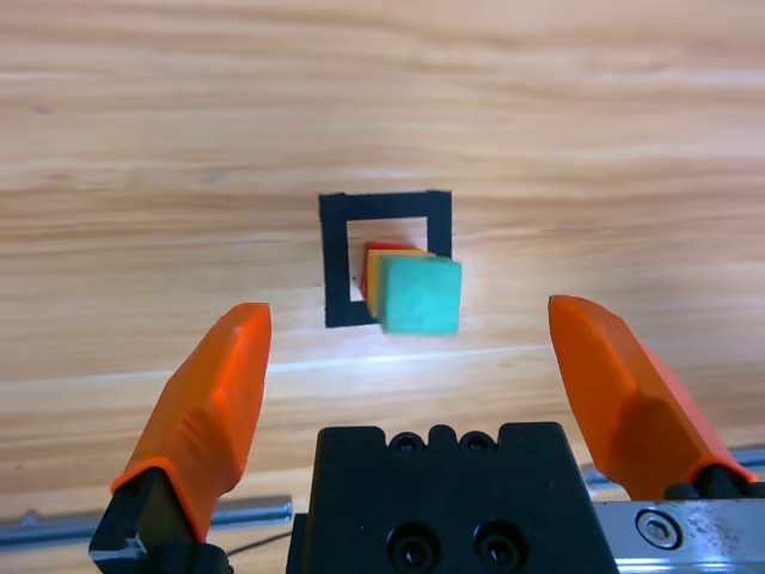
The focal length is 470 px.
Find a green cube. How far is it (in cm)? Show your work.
Pixel: (418, 299)
Edge pixels: (379, 293), (459, 297)
Apparent size = √((459 − 379)² + (297 − 293)²) = 80 px
Actual size ≈ 4.3 cm
Depth = focal length × actual size ÷ apparent size = 470 × 4.3 ÷ 80 = 25.3 cm
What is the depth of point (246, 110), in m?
0.338
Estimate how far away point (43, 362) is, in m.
0.349
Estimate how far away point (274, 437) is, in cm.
37.9
